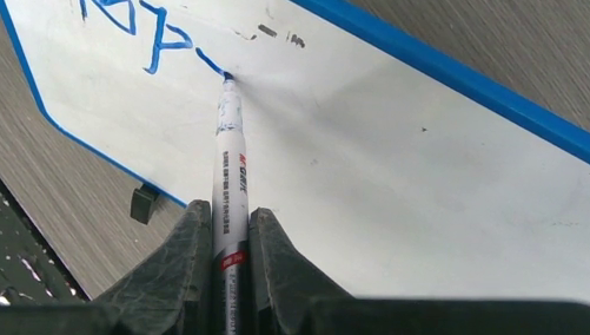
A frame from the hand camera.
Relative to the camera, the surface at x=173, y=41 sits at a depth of 18.6 centimeters.
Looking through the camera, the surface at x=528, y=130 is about 14.4 centimeters away.
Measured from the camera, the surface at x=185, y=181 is 28.9 centimeters away.
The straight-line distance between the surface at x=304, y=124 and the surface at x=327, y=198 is 5.0 centimeters.
